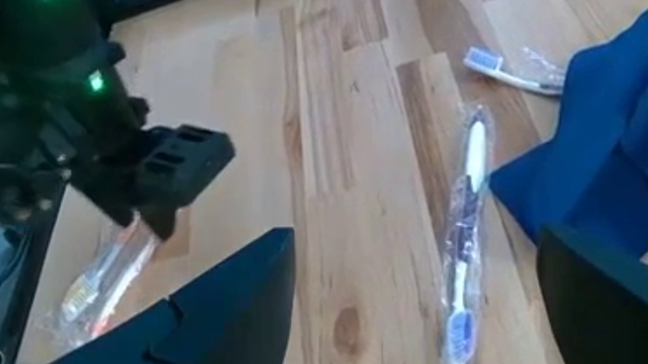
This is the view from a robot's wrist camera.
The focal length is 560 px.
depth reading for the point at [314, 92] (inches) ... 19.4
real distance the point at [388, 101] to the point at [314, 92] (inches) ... 2.9
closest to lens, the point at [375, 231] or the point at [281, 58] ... point at [375, 231]
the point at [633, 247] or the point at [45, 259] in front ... point at [633, 247]
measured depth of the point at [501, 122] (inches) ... 15.9
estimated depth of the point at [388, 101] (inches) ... 17.9
